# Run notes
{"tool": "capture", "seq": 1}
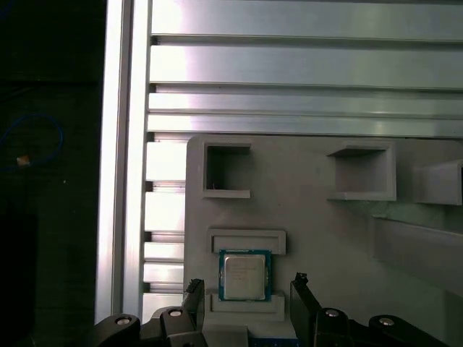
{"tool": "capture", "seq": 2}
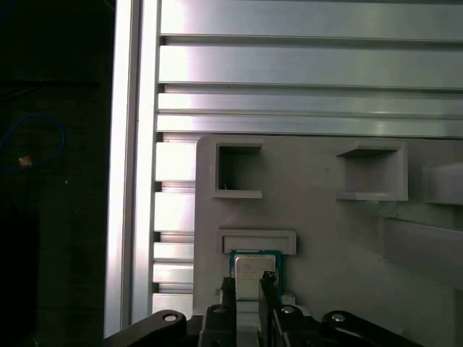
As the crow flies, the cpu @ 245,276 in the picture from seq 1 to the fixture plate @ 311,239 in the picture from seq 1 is 6 centimetres.
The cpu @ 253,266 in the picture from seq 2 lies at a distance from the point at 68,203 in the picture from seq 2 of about 108 centimetres.
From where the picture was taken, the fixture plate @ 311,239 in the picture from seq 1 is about 22 centimetres away.
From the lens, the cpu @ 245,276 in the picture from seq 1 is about 21 centimetres away.
